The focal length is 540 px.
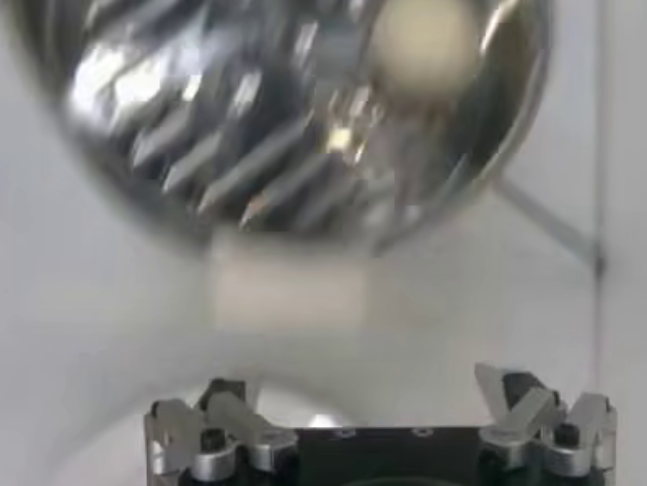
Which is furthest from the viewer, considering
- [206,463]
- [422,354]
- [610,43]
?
[610,43]

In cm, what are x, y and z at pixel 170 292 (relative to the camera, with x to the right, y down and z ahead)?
(-12.6, 4.1, 45.1)

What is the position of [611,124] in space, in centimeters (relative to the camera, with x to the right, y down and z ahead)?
(29.1, -11.9, 53.1)

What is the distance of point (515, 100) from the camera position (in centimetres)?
31.5

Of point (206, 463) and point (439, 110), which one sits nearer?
point (206, 463)

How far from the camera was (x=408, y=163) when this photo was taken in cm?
35.3

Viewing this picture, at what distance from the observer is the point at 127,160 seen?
1.041ft

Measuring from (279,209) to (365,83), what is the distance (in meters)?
0.101

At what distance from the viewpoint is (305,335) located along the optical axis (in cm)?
46.4

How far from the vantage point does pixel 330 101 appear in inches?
13.68

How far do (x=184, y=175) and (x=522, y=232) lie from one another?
1.090 ft

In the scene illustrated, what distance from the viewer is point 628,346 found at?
48.3 centimetres

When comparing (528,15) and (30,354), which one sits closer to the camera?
(528,15)

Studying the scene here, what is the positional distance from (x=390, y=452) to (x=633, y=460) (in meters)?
0.414

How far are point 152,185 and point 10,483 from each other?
0.270 meters

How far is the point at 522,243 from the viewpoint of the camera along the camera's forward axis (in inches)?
20.05

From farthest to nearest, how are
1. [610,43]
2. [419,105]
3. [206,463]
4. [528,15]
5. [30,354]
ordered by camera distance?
[610,43] → [30,354] → [419,105] → [528,15] → [206,463]

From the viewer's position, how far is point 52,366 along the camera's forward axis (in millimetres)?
429

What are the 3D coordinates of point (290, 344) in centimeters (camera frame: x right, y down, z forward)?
(-2.7, 8.7, 46.1)

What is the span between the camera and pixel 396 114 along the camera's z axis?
0.354 m

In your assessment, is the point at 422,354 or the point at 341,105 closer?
the point at 341,105

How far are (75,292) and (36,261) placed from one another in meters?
0.039

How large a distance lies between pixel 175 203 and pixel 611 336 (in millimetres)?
417
